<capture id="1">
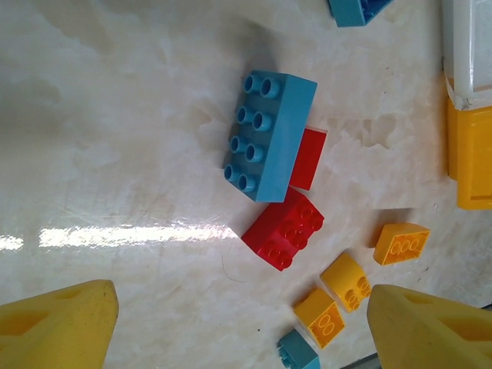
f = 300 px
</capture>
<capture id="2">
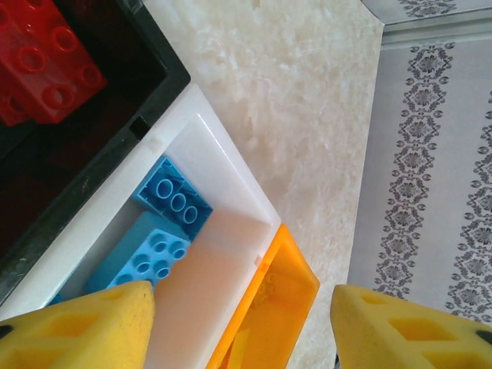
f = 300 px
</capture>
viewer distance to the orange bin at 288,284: 29.7 cm
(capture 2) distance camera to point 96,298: 7.7 cm
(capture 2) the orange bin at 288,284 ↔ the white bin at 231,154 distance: 18.3 cm
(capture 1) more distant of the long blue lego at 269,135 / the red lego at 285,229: the red lego
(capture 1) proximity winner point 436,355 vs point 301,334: point 436,355
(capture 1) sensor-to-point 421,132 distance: 26.2 cm
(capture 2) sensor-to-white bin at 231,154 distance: 16.4 cm
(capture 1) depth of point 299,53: 17.1 cm
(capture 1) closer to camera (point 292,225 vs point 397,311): point 397,311
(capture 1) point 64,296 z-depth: 7.9 cm
